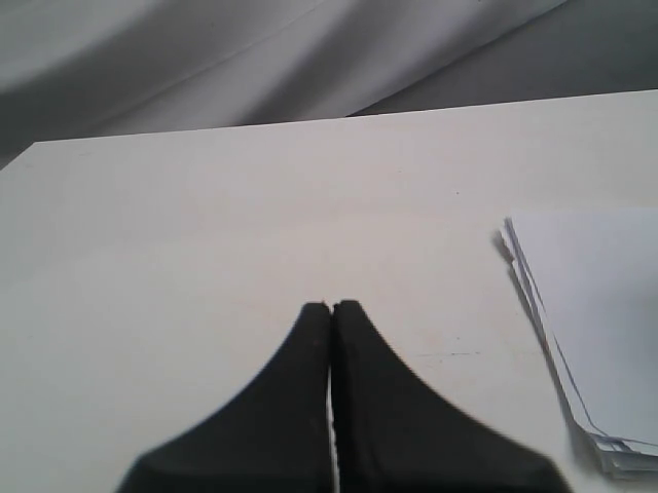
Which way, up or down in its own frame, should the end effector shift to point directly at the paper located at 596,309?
down

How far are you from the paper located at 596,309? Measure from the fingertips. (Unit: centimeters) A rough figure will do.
28 centimeters

